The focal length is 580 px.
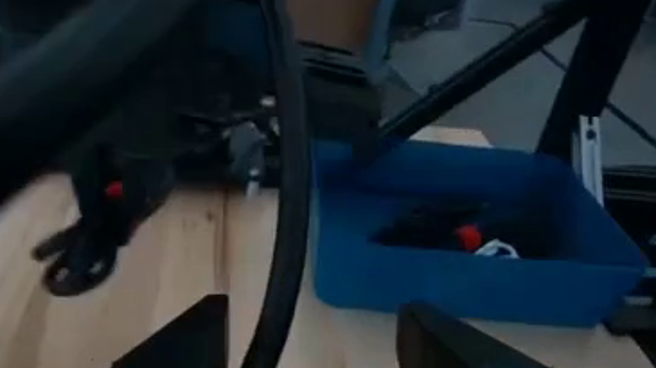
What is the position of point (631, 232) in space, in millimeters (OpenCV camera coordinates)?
(330, 54, 667)

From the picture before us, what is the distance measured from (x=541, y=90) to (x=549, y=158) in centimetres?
313.3

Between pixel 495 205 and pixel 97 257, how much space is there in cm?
46.0

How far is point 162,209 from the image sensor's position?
0.533m

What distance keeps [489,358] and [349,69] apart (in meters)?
0.151

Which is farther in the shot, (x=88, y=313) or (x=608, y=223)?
(x=608, y=223)

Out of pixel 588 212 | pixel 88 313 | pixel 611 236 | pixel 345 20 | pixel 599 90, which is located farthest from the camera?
pixel 345 20

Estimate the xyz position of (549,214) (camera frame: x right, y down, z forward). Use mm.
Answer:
(214, 31, 592)

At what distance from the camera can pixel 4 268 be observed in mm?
429

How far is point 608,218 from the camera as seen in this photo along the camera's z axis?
0.509 meters

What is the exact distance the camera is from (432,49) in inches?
128.70

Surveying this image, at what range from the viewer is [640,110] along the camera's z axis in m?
3.470

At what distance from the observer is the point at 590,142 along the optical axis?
1.943 feet

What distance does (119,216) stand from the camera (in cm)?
22.8

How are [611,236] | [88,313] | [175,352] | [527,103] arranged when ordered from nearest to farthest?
[175,352] → [88,313] → [611,236] → [527,103]

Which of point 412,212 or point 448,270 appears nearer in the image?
point 448,270

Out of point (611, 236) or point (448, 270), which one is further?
point (611, 236)

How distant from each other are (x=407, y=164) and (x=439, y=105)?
2.52 inches

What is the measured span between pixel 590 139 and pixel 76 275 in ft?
1.704

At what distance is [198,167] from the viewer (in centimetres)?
58.2

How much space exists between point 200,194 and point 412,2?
2327 millimetres

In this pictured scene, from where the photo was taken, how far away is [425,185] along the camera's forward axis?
60.4 centimetres

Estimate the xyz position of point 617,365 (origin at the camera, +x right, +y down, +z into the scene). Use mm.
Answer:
(219, 139, 455)
